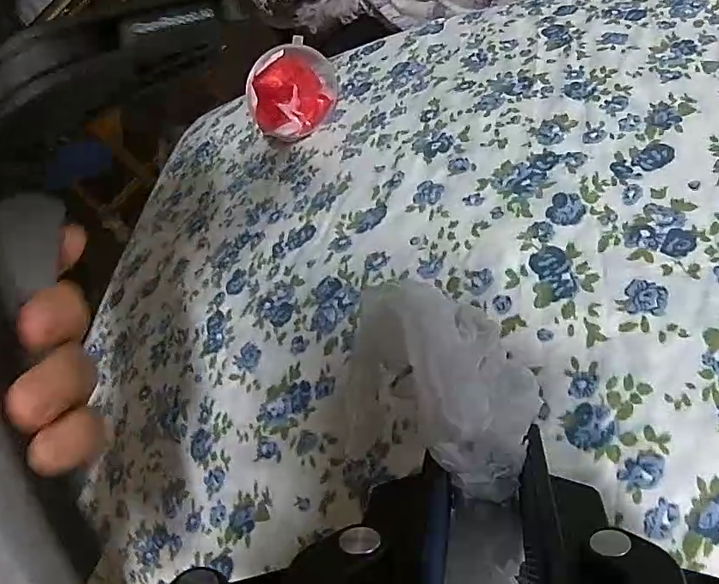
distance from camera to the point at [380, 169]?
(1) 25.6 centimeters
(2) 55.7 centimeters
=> (1)
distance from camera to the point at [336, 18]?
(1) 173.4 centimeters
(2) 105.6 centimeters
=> (2)
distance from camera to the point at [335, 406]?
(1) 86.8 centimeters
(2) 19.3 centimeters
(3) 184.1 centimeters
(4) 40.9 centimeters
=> (2)
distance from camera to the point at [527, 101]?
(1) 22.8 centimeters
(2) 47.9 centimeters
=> (1)
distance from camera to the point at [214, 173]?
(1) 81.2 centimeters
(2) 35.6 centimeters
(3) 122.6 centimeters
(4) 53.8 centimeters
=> (2)
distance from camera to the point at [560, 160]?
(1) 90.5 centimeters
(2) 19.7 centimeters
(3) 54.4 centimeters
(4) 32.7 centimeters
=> (2)
